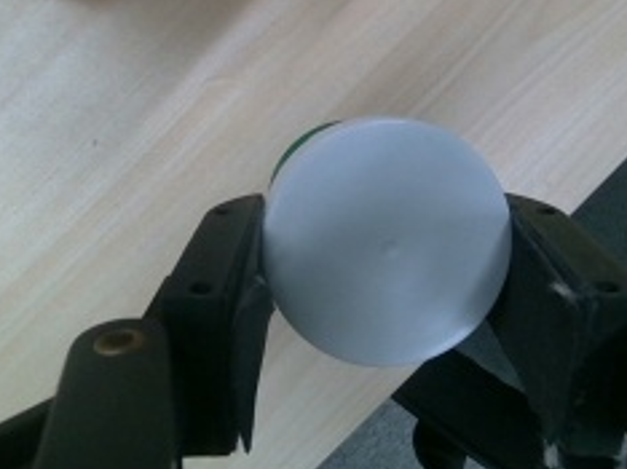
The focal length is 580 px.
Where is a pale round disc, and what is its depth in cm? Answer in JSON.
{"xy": [384, 237], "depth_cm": 9.1}
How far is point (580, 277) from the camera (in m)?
0.076
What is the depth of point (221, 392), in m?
0.076
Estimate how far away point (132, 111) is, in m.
0.212
